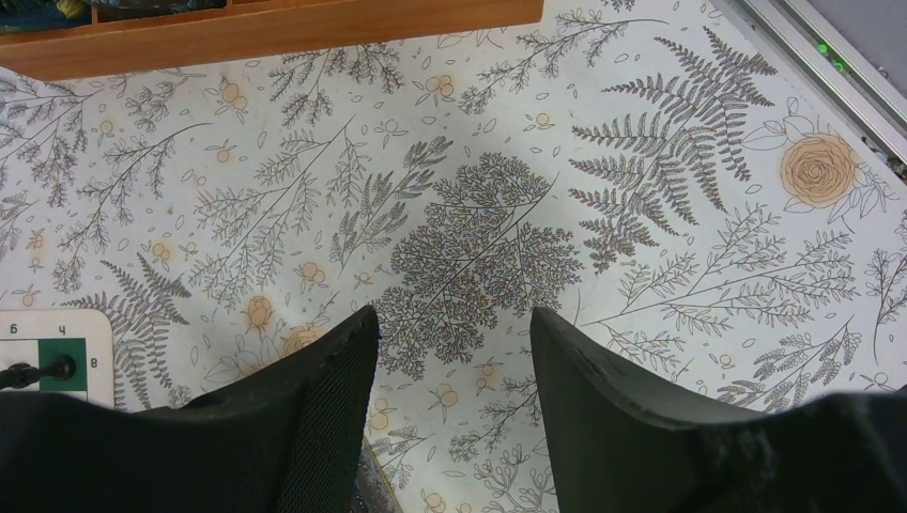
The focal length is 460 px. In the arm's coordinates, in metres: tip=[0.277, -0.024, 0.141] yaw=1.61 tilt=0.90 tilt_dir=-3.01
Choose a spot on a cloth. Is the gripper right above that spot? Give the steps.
Cloth: pixel (454, 322)
Where the gripper would land: (486, 295)
Gap right in the image ~ -0.021 m
Gap up in the image ~ -0.017 m
Image right, in the arm's axes = (cos(yaw), sin(yaw)) = (cos(1.61), sin(1.61)) = (-0.039, 0.999)
Image up, in the arm's axes = (-sin(yaw), cos(yaw)) = (-0.999, -0.039)
Move = gap right * image right + gap up * image up = -0.021 * (-0.039, 0.999) + (-0.017) * (-0.999, -0.039) = (0.018, -0.020) m
New position = tip + move = (0.277, -0.024) + (0.018, -0.020) = (0.295, -0.044) m
Length of the move = sqrt(0.018**2 + (-0.020)**2) = 0.027 m
Lined up (within 0.02 m)? 0.027 >= 0.02, so no
